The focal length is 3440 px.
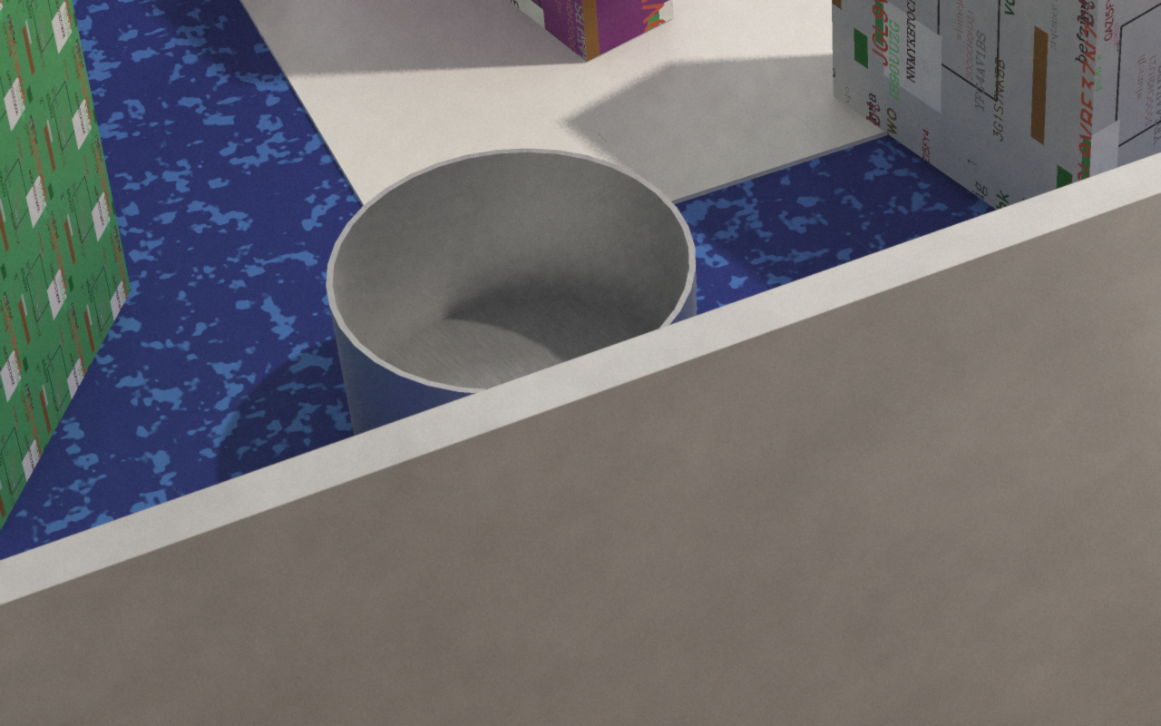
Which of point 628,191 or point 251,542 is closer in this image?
point 251,542

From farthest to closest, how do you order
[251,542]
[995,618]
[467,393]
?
1. [467,393]
2. [995,618]
3. [251,542]

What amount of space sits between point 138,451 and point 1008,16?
463 millimetres

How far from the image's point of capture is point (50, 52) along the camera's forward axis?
1.587 meters

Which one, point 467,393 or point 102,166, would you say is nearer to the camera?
point 467,393

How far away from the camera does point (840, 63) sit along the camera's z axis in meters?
1.779

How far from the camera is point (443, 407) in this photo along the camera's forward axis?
3.991 feet

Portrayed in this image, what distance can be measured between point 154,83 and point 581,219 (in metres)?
0.311

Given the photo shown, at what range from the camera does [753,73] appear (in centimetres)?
182.0

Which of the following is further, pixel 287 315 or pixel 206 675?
pixel 287 315

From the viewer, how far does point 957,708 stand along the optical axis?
142.2 cm

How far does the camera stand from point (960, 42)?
1.681 m

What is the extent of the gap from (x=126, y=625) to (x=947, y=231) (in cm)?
33.3

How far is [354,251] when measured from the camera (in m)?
1.614

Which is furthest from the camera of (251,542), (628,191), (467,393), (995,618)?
(628,191)

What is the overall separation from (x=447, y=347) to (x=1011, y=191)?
0.291 meters

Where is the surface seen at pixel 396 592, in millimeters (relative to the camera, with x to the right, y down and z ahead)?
(-66, 82, 1237)

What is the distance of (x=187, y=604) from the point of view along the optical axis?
1197 millimetres

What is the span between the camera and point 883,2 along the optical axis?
171.9 centimetres

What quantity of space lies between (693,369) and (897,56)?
540mm

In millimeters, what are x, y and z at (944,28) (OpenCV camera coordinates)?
(178, -164, 1687)

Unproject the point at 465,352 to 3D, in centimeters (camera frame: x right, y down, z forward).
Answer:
(-5.6, -0.5, 167.2)

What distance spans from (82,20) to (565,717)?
713 mm
